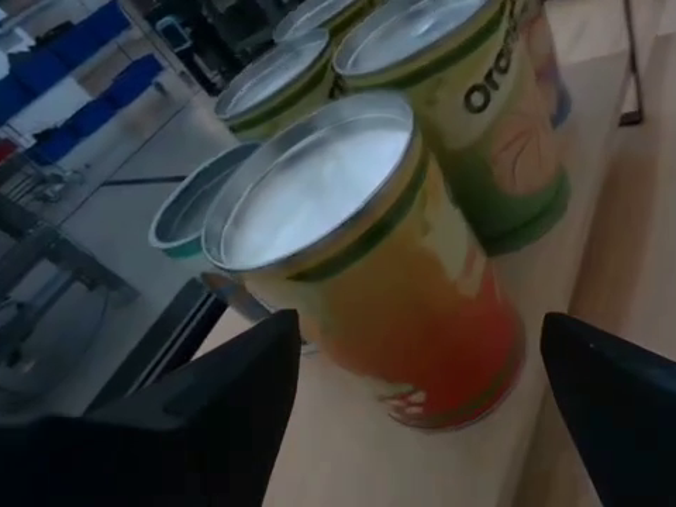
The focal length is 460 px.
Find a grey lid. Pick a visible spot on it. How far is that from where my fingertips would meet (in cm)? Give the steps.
Where the fingertips would meet: at (432, 337), depth ≈ 11.0 cm
Grey lid: at (285, 62), depth ≈ 20.5 cm
Forward = object depth - fingertip depth = 20.5 - 11.0 = 9.5 cm
Right of the fingertips ≈ -5.8 cm
Down from the fingertips ≈ -10.7 cm
Straight-line distance = √(forward² + right² + down²) = √(9.5² + (-5.8)² + (-10.7)²) = 15.4 cm
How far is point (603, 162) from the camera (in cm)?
21.9
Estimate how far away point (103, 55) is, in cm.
431.6
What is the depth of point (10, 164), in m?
3.72
